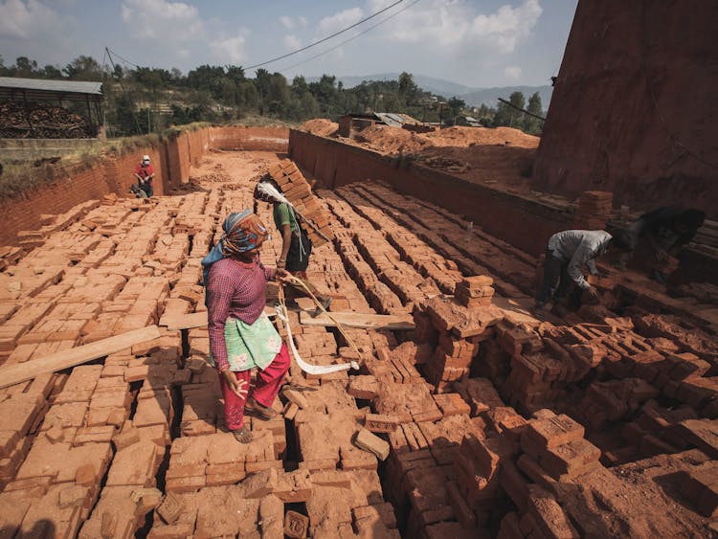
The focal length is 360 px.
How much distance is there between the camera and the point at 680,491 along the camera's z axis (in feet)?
6.17

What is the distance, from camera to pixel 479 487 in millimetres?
2264

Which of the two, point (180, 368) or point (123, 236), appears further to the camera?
point (123, 236)

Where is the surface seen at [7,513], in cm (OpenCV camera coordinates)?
(-208, 144, 215)

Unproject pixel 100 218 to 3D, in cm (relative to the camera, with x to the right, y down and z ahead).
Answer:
(-551, -108, 775)

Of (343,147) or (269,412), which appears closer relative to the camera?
(269,412)

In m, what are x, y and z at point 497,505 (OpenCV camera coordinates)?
(0.91, 1.56, 2.39)

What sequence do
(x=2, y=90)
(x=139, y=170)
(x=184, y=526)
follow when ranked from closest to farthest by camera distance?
(x=184, y=526)
(x=139, y=170)
(x=2, y=90)

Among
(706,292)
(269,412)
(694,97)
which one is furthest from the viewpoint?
(694,97)

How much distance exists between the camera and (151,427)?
2881mm

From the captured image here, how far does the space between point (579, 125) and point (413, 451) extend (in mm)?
8236

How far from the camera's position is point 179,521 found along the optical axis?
87.3 inches

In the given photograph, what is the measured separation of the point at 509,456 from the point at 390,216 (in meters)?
7.45

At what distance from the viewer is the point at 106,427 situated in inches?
112

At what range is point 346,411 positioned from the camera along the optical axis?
3223 millimetres

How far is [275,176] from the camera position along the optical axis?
174 inches

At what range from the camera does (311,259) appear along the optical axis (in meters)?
6.53

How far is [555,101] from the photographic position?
339 inches

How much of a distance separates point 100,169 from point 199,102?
148ft

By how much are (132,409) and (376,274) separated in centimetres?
370

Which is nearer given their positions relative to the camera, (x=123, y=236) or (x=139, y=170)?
(x=123, y=236)

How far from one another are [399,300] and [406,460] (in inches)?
101

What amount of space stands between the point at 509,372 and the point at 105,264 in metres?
5.92
